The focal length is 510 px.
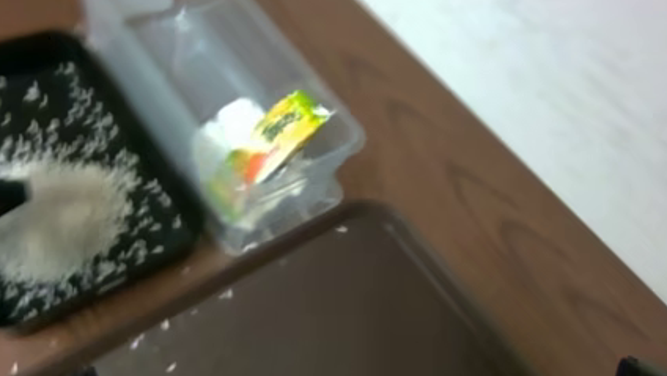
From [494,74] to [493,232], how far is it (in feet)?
0.66

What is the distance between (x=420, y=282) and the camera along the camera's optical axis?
50.8cm

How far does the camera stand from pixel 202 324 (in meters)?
0.42

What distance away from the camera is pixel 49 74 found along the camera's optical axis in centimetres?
52.2

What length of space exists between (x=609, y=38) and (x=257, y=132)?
37.3 cm

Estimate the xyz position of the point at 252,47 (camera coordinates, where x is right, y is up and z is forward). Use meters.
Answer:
(-0.084, 0.145, 0.545)

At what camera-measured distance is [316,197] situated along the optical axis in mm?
515

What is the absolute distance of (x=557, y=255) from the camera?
0.59m

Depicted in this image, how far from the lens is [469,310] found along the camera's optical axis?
1.649 ft

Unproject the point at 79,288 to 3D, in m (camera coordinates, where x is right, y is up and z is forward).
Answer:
(-0.205, -0.082, 0.411)

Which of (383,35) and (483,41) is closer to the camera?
(483,41)

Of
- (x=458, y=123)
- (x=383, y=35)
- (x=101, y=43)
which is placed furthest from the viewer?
(x=383, y=35)

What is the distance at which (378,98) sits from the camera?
65.1 centimetres

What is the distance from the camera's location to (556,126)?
606 mm

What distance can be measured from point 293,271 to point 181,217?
11.4cm

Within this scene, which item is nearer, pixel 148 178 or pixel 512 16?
pixel 148 178

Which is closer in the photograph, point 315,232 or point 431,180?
point 315,232

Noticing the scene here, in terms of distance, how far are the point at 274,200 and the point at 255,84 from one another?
0.16 meters

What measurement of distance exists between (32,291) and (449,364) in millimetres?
360

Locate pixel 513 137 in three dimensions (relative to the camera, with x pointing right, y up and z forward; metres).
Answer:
(0.232, 0.064, 0.656)

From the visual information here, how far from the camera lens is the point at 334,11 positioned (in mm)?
724

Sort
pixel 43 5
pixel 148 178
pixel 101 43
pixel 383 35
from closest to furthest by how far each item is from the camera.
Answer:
pixel 148 178, pixel 101 43, pixel 43 5, pixel 383 35

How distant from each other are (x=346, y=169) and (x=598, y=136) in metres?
0.29
